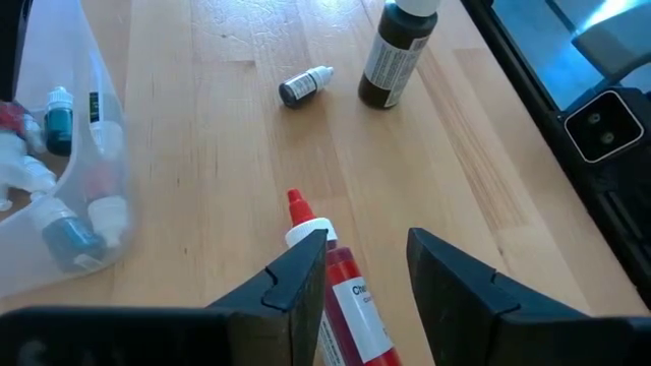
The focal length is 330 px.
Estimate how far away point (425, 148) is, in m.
0.253
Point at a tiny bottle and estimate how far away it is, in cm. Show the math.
Location: (299, 89)
Endpoints: (301, 74), (315, 95)
Span in pixels = √((315 - 301)² + (95 - 74)²) = 25 px
Real span ≈ 1.9 cm
Distance from the camera = focal length × real span / span in pixels = 330 × 1.9 / 25 = 25.1 cm
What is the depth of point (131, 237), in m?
0.186
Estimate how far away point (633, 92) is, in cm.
23.3
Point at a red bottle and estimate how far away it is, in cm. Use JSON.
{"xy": [356, 345], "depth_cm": 14.9}
